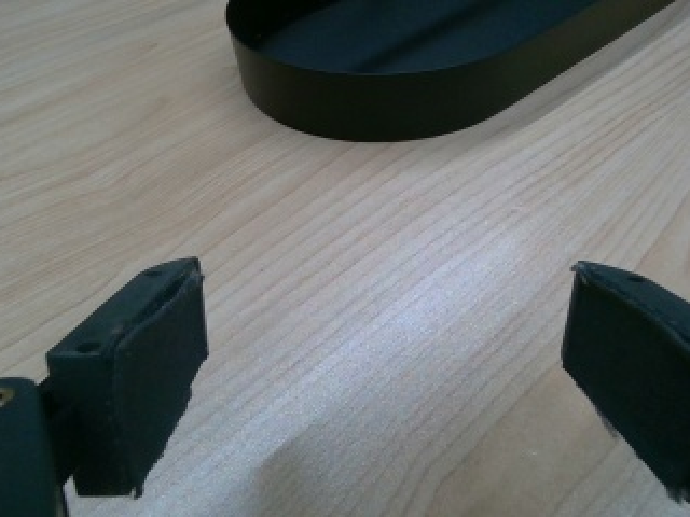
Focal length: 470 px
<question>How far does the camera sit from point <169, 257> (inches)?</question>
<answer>6.5 in</answer>
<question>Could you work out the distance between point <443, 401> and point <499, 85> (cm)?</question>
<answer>13.5 cm</answer>
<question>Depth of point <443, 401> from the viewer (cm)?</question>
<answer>12.6 cm</answer>
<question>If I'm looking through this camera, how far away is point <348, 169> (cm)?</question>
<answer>18.9 cm</answer>
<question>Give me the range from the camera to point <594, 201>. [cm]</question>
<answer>16.8 cm</answer>
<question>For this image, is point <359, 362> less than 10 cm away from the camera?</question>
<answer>no</answer>
